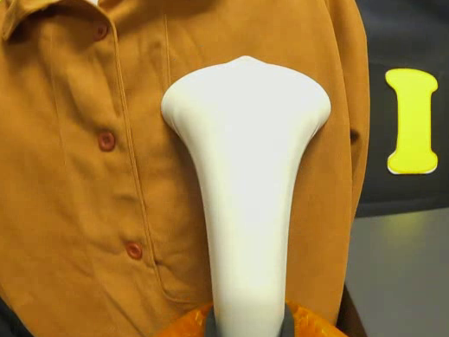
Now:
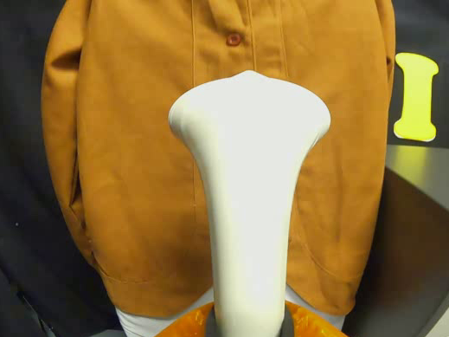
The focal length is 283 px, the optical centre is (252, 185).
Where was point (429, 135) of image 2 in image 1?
[429, 166]
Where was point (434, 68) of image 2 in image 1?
[432, 82]
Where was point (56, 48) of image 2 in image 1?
out of view
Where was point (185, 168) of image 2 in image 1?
[94, 300]
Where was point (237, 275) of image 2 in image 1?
moved
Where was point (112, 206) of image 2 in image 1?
[42, 324]
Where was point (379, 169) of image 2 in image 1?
[335, 300]
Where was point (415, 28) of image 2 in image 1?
[405, 36]
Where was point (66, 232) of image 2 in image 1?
hidden
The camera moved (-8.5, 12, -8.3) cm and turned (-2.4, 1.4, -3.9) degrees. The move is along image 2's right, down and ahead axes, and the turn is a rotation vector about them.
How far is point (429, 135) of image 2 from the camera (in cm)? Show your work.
Same point in image 1: (429, 166)
Lens distortion: too large to triangulate
Depth by eye ≈ 76.7 cm
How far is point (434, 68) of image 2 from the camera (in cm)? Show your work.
Same point in image 1: (432, 82)
Lens distortion: too large to triangulate
Depth by eye ≈ 68.1 cm
